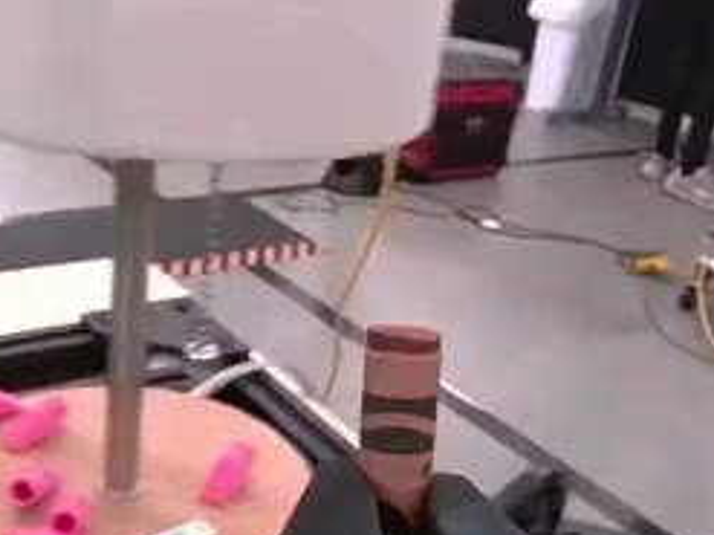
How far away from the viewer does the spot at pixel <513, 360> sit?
Looks like 2.44 metres.
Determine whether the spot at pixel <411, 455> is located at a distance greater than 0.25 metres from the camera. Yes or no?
No
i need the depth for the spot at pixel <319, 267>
Depth: 2.75 metres.
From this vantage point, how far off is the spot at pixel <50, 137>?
That's 0.18 metres.
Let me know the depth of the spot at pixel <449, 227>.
3.30 metres from the camera.
